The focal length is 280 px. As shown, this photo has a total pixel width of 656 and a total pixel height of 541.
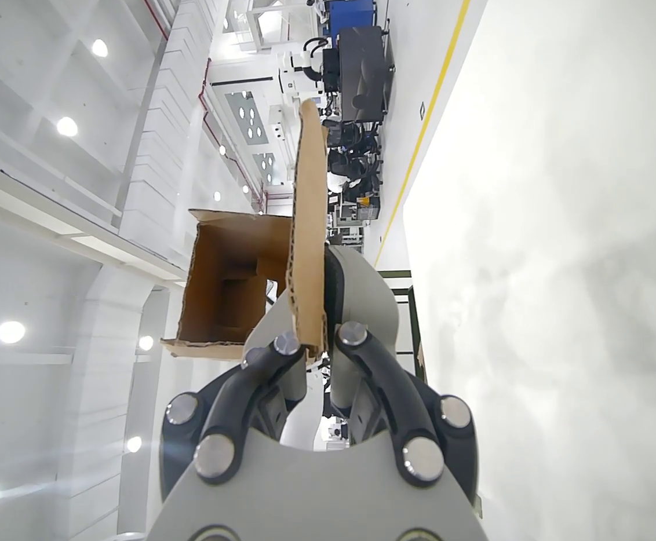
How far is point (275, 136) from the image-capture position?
20.618 feet

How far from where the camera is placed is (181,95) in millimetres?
4646

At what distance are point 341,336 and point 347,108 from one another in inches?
131.64

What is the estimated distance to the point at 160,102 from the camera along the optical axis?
4259 mm

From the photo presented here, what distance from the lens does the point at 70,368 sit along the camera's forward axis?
3.28 metres

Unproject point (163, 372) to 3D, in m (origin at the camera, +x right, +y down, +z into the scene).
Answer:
(-2.565, 1.587, 4.264)

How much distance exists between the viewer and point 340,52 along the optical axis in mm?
2689

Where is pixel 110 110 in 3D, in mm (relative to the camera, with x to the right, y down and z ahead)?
(-3202, -2346, 3841)

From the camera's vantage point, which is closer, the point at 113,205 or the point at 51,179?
the point at 51,179

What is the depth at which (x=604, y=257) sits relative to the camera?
191mm

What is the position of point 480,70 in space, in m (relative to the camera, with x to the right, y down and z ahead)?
(0.194, -0.257, 0.333)

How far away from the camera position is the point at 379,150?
363.3cm

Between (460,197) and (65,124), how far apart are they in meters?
4.83

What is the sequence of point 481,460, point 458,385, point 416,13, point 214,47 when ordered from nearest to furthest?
point 481,460, point 458,385, point 416,13, point 214,47

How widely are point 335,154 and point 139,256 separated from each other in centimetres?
289.2

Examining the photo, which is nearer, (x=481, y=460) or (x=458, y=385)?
(x=481, y=460)

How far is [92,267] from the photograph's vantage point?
3654 millimetres

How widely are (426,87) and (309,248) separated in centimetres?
248.5

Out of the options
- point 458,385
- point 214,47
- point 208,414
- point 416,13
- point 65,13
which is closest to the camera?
point 208,414

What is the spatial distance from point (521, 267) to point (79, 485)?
189.30 inches

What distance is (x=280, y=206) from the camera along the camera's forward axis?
22.730ft

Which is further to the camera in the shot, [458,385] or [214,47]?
[214,47]

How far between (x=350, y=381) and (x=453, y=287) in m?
0.44
